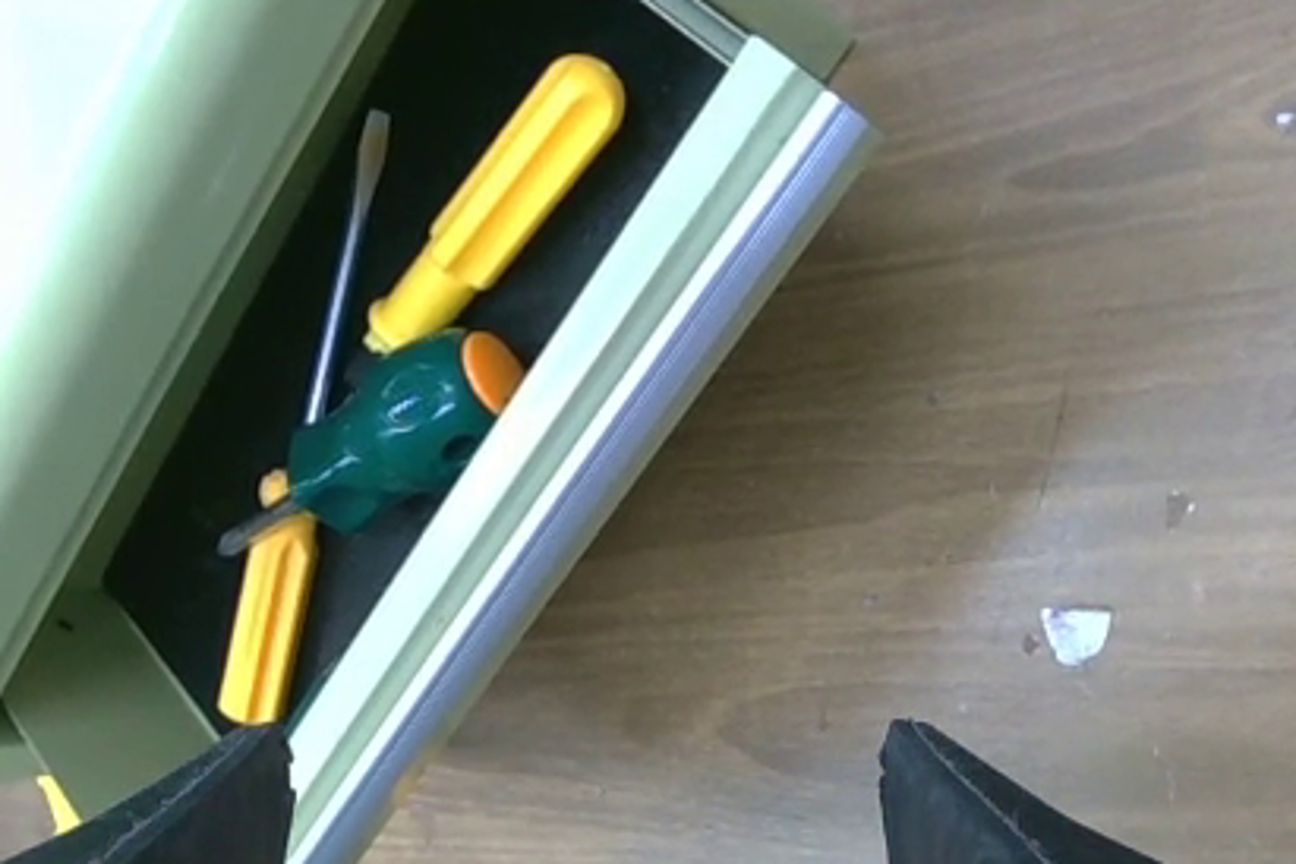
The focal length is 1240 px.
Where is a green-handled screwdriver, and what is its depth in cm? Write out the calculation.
Location: (395, 443)
Edge pixels: (332, 413), (404, 497)
Size in the image = sqrt((404 - 332)^2 + (497 - 413)^2) = 111 px
Physical size: about 2.7 cm
Distance from the camera = focal length * physical size / size in the image = 1240 * 2.7 / 111 = 30.2 cm
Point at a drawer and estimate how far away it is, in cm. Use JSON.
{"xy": [17, 622], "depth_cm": 28.0}
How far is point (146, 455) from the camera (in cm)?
35.2
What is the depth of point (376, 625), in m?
0.244
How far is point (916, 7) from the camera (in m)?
0.324
